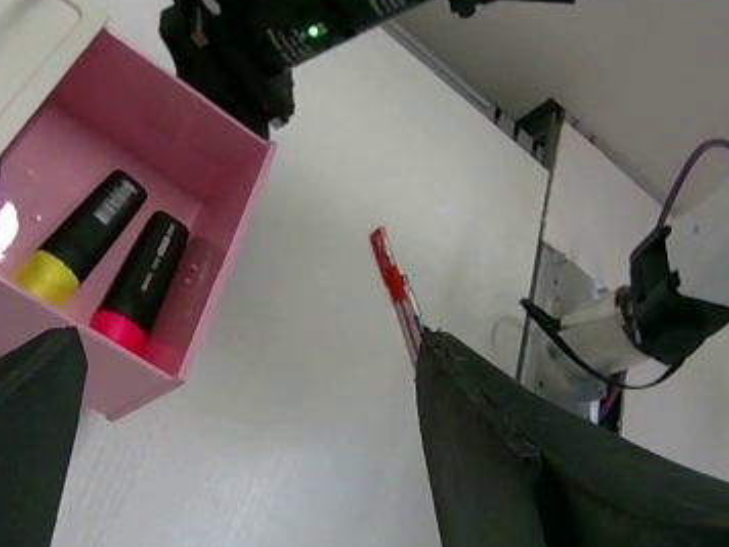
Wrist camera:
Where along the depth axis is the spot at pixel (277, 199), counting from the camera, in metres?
0.622 m
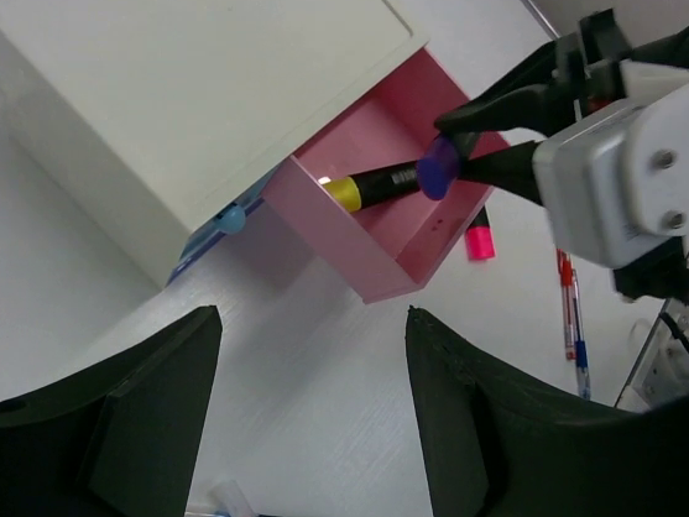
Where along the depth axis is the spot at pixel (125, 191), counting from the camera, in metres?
0.263 m
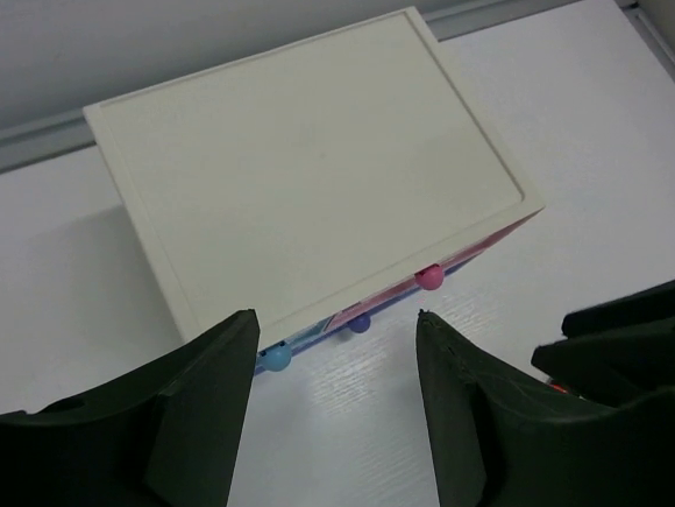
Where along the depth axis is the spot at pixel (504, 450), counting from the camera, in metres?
0.062 m
